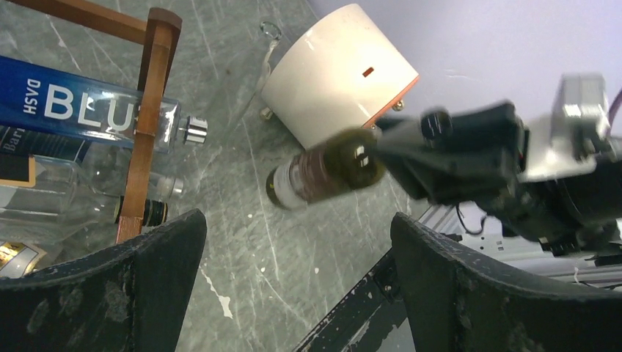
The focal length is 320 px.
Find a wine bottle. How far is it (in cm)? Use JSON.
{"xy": [335, 169], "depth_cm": 35.7}
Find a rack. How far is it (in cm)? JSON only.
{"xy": [154, 33], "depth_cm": 29.7}
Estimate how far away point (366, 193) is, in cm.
72.3
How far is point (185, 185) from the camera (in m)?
0.520
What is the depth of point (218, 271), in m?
0.497
